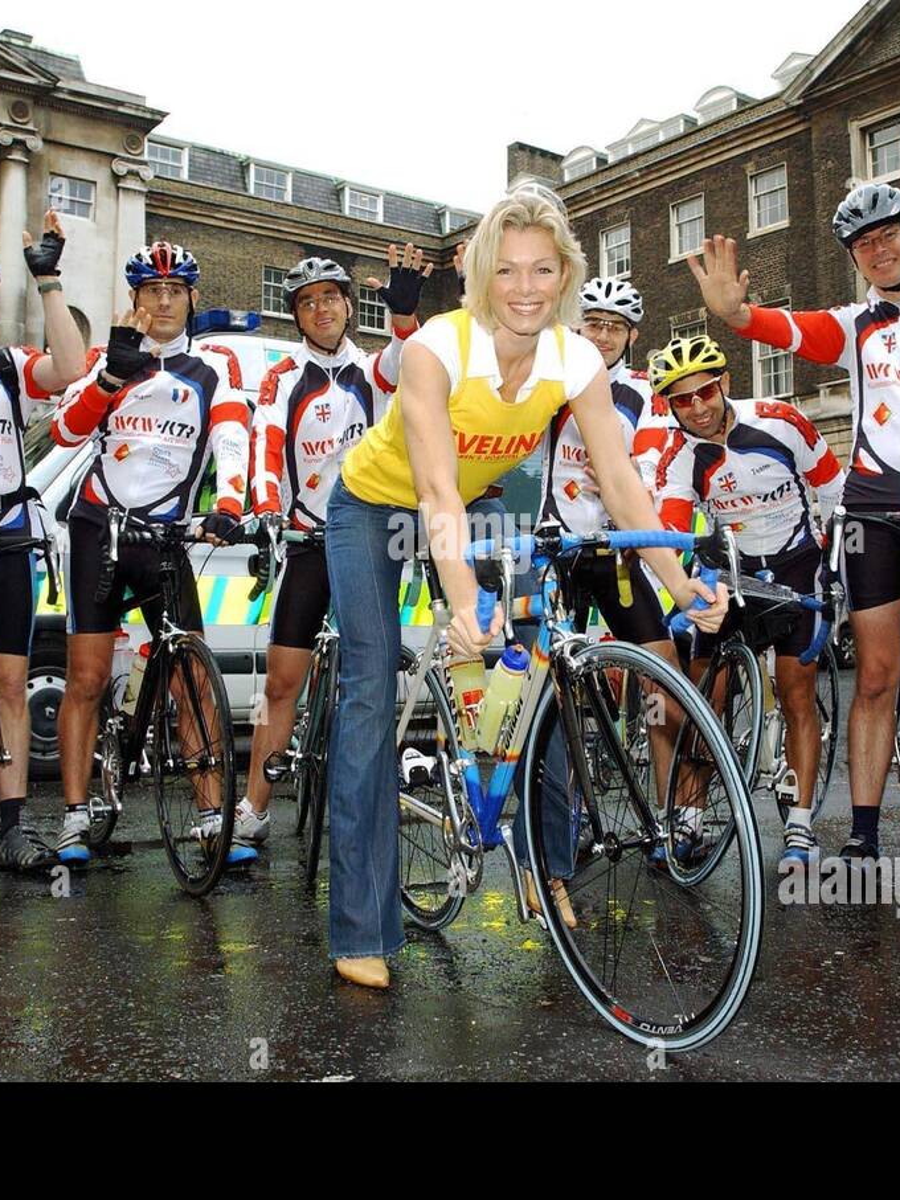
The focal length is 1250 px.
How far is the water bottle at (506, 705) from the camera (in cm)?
327.9
